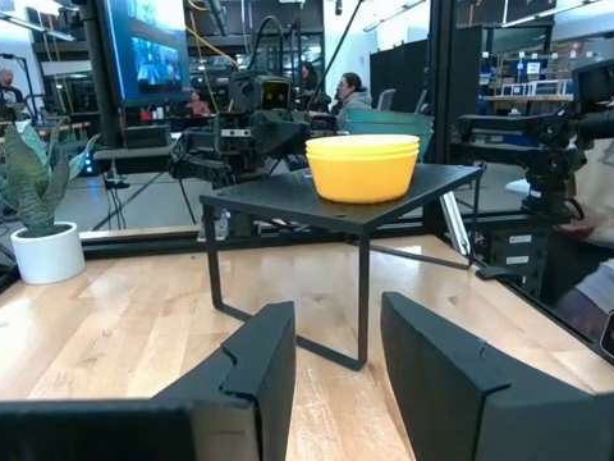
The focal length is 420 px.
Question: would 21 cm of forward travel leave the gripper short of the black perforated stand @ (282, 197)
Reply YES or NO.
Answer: YES

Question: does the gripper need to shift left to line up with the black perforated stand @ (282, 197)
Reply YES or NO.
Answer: YES

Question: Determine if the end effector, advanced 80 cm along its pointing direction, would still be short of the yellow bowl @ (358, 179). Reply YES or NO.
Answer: NO

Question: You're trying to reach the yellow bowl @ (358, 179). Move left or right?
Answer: right

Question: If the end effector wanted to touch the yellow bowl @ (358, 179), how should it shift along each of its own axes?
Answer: right by 5.2 cm, then down by 3.3 cm, then forward by 30.6 cm

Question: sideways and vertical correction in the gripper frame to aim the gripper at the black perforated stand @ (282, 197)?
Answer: left by 2.6 cm, then down by 6.2 cm

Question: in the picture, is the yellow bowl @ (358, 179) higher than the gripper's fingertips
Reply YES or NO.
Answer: YES

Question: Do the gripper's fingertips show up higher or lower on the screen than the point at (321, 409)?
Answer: higher

